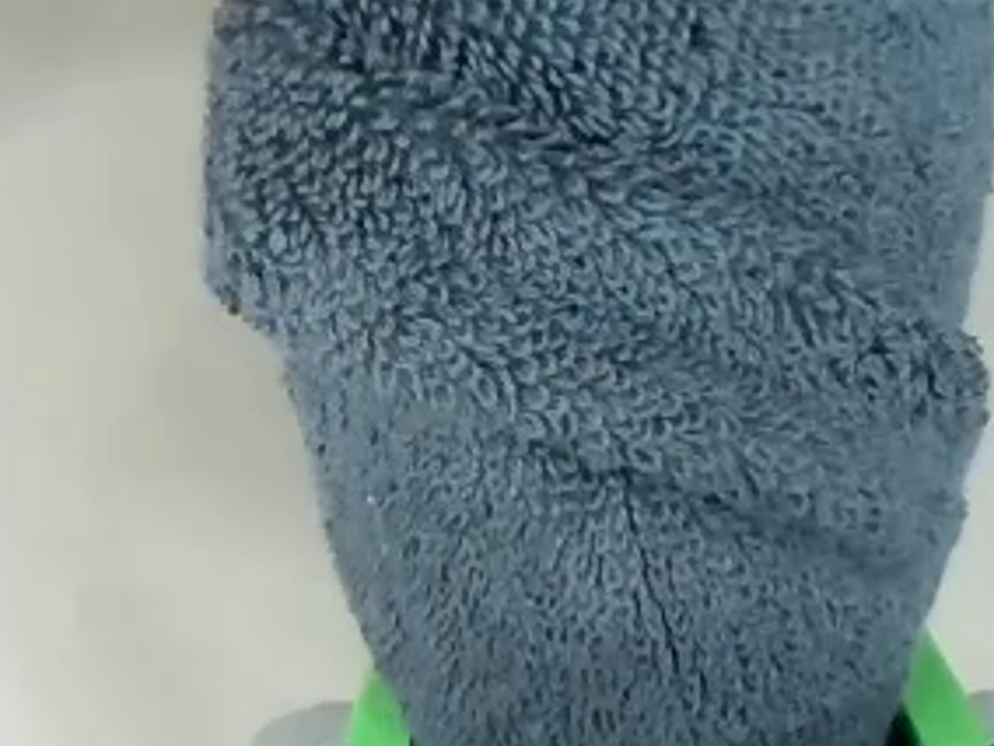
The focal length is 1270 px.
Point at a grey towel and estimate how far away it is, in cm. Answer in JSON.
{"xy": [600, 117], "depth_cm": 9.5}
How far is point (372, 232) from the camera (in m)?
0.096
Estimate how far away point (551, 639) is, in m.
0.106
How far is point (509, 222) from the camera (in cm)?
9.5
